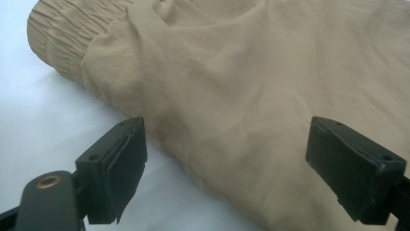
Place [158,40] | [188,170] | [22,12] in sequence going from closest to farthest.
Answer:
[158,40], [188,170], [22,12]

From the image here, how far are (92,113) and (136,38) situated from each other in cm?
6.4

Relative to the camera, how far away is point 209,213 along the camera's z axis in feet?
0.418

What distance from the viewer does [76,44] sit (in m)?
0.134

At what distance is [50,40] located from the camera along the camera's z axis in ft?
0.442

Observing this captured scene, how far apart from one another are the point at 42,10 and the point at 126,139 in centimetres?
12.5

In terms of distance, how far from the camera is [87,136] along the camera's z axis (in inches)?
5.57

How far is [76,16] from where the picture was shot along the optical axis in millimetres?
135

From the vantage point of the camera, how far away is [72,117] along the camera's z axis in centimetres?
14.7

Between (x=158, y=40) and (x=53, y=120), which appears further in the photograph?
(x=53, y=120)

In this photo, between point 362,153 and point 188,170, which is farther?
point 188,170

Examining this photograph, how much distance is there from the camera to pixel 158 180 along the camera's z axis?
13.3 cm

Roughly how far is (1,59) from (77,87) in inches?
2.58

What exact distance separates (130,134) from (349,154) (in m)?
0.078

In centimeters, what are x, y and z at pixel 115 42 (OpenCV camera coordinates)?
(-5.6, -4.6, 13.1)

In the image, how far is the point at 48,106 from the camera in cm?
14.9

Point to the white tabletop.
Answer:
(42, 126)

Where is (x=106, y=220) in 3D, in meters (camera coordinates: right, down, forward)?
(-0.031, 0.033, 0.066)
